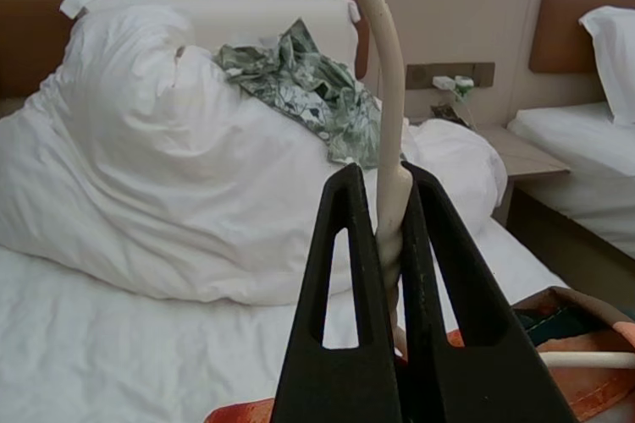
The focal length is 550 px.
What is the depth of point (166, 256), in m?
0.922
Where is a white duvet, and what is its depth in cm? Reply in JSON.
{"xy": [145, 181], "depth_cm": 92.6}
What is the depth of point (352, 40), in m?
1.602
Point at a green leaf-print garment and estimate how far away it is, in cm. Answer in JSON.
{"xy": [299, 82], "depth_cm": 99.2}
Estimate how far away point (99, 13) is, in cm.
109.4
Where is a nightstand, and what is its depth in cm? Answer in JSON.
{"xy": [532, 164], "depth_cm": 175.4}
